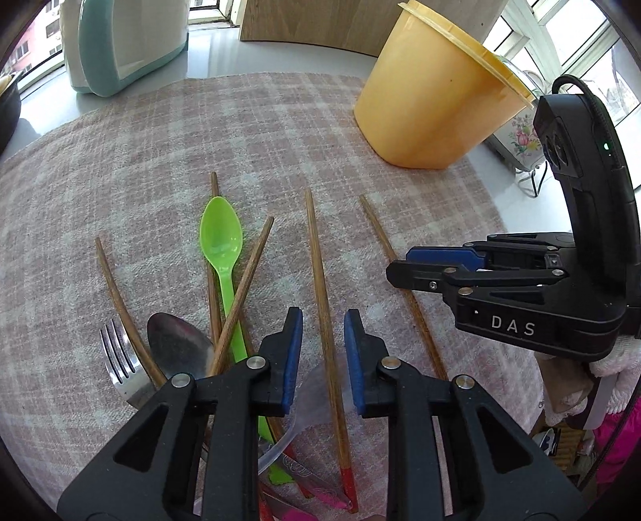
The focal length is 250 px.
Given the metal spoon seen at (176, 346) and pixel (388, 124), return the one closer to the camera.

The metal spoon seen at (176, 346) sits closer.

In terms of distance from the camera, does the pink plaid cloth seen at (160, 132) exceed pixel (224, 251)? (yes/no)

yes

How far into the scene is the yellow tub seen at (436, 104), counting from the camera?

Depth: 14.3 cm.

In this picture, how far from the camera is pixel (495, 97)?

Its depth is about 11.9 cm.

